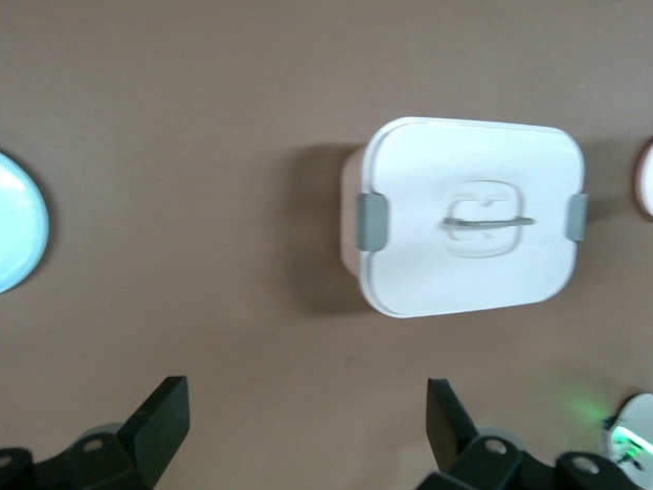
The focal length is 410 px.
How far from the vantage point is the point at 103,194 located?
19.89 inches

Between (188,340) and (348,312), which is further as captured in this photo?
(348,312)

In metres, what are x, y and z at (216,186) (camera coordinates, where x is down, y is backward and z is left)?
(-0.078, -0.546, 0.148)

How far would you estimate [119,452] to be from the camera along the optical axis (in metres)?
0.102

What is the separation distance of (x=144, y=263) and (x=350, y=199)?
0.282 metres

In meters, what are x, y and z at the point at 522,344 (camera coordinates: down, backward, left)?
(0.191, -0.765, -0.375)

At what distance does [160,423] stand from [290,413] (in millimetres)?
544

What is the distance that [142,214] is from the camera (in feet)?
1.717

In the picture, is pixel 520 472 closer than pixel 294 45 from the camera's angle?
Yes

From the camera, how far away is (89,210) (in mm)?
503

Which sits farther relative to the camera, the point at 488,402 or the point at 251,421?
the point at 488,402

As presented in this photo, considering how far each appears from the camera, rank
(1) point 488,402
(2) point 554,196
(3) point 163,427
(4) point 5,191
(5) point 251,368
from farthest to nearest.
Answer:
(1) point 488,402
(5) point 251,368
(2) point 554,196
(4) point 5,191
(3) point 163,427

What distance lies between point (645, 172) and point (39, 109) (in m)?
1.007

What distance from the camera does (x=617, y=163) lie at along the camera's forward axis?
77.4 centimetres

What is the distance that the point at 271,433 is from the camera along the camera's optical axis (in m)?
0.627

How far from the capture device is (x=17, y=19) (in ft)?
1.490

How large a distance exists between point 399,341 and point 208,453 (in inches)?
13.39

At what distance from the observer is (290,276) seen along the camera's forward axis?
0.598 m

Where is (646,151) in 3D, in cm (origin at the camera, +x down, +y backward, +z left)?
(-18.5, -78.7, -63.3)

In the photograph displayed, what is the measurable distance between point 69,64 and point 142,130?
103 millimetres

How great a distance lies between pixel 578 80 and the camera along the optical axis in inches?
28.02

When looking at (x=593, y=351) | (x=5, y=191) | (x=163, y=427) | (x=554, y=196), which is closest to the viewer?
(x=163, y=427)

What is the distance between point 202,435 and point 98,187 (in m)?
0.374
